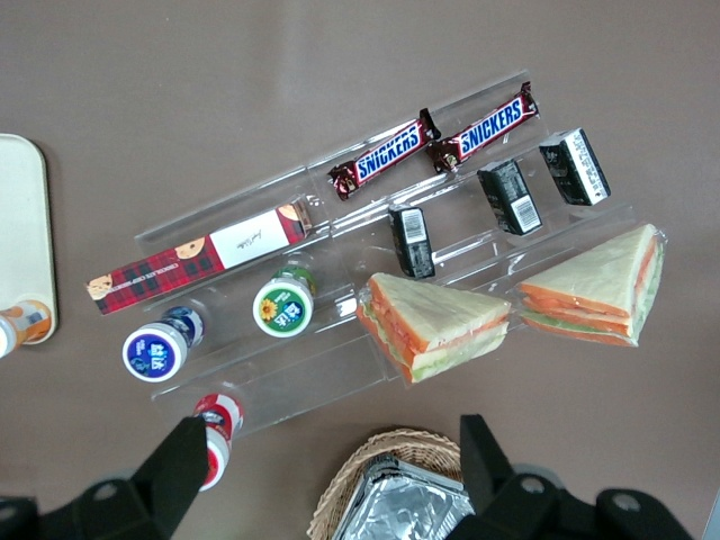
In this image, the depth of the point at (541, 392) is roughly 24.1 inches.
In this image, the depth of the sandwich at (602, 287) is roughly 13.7 inches.
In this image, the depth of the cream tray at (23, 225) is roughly 21.3 inches.
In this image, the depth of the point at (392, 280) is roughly 15.8 inches.
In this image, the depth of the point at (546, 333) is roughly 23.5 inches.
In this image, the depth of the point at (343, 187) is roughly 20.1 inches.
